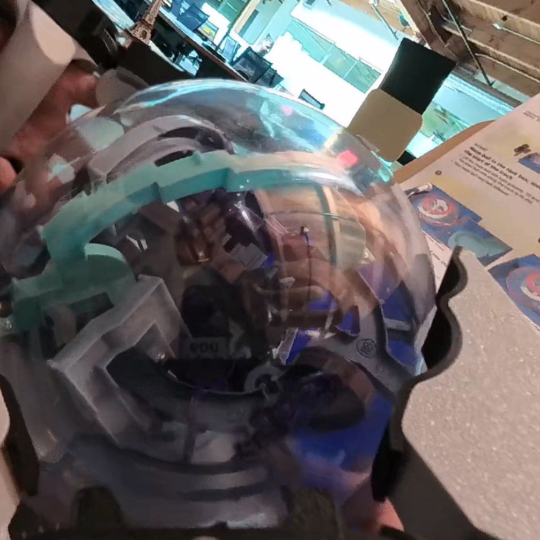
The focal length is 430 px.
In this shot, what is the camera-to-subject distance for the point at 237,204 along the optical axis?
110mm

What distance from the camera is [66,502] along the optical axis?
10.8 cm

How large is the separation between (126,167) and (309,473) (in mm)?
94

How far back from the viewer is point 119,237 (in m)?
0.106

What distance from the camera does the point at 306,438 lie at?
0.378 ft

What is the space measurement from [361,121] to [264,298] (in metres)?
2.236

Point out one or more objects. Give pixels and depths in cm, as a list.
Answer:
- maze ball (202, 306): 10.8 cm

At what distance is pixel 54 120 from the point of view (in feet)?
0.685

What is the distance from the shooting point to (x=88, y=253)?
10.3 centimetres

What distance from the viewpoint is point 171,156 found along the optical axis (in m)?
0.113

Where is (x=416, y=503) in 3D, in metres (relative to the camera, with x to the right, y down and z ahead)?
(0.021, 0.035, 0.071)

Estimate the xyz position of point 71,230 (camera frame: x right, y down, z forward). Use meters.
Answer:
(-0.052, -0.010, 0.104)

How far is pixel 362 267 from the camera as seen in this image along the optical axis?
0.117 meters
